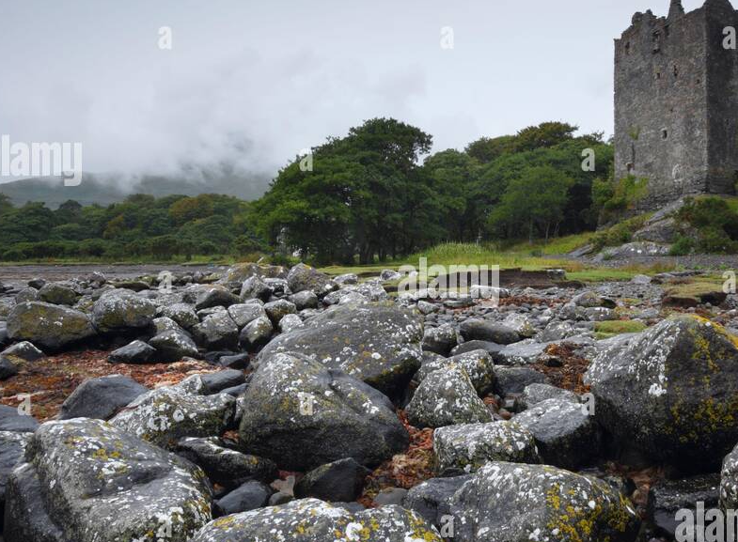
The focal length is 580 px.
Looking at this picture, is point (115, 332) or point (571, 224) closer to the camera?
point (115, 332)

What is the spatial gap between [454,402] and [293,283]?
15.3 meters

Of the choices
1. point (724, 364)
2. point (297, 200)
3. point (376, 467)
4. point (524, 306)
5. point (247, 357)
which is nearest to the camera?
point (724, 364)

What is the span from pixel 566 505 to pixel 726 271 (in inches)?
1049

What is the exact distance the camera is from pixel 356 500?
197 inches

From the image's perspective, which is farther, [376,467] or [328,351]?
[328,351]

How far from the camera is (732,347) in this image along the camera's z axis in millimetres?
4663

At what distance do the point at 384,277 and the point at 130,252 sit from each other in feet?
158

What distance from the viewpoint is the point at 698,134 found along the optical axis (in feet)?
162

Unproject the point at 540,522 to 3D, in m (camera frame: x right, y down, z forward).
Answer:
(1.11, 1.63, 3.53)

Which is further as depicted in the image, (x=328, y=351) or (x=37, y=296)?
(x=37, y=296)

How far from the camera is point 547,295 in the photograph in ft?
64.9

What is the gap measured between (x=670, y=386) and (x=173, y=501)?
13.1ft

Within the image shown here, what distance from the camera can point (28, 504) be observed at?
4397mm

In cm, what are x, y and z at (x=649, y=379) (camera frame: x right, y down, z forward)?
(246, 94, 476)

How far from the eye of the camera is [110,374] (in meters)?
10.3

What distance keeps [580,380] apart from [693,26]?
180 feet

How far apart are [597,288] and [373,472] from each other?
1761cm

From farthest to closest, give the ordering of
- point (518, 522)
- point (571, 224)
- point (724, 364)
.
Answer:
point (571, 224), point (724, 364), point (518, 522)

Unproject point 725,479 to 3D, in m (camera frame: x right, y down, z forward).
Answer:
(2.51, 1.46, 3.70)

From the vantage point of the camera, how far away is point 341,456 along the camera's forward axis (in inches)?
219

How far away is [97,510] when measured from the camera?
405 cm

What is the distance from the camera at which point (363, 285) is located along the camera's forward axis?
69.7 ft
